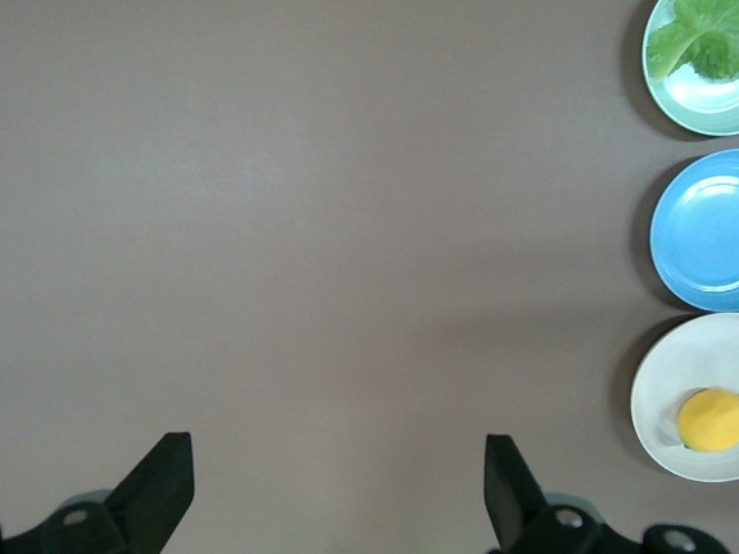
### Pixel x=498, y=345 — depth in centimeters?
64.6 cm

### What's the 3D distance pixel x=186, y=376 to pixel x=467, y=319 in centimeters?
37.7 cm

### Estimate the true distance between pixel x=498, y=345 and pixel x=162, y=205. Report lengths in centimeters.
46.5 cm

